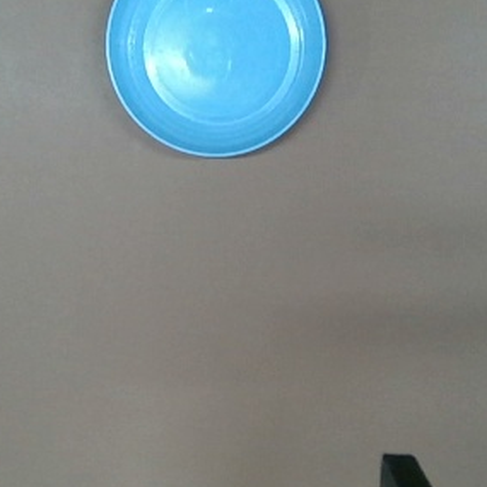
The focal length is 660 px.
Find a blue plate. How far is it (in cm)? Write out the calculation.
Pixel: (214, 29)
Endpoints: (108, 44), (325, 44)
Size in the image = 325 - 108 = 217 px
True size: about 19.9 cm
Distance = focal length * true size / size in the image = 660 * 19.9 / 217 = 60.5 cm
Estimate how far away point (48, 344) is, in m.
0.674
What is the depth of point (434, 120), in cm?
63.0
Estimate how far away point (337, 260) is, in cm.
65.4
